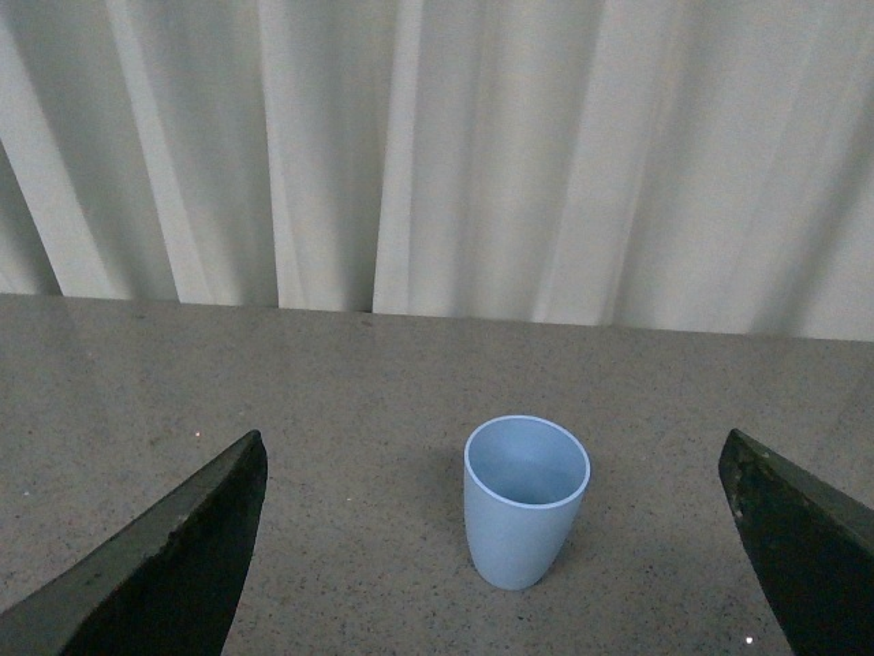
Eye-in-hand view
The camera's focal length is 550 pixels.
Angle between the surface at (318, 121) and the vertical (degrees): 4°
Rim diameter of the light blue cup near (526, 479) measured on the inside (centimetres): 8 centimetres
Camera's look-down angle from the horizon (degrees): 30°
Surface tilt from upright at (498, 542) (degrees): 8°
